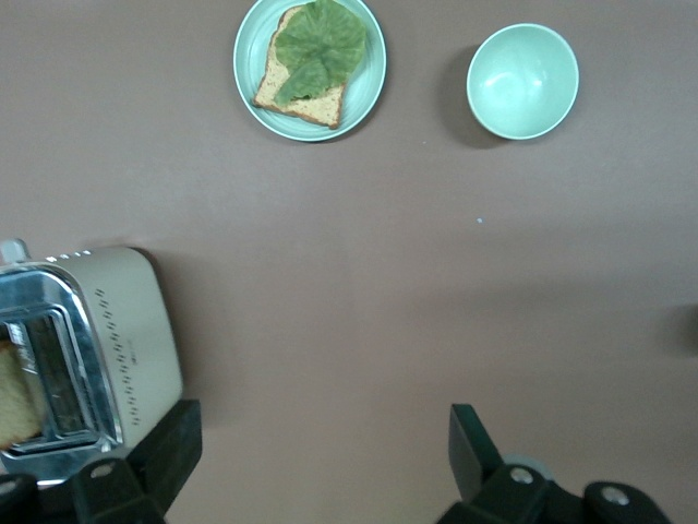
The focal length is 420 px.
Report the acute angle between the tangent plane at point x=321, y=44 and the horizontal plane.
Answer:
6 deg
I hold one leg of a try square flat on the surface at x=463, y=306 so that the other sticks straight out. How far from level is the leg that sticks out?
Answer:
90 deg
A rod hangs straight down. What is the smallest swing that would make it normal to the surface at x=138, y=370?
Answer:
90 deg
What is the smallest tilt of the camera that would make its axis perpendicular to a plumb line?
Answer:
81 deg
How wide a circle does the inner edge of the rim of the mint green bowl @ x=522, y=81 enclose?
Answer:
12.4 cm
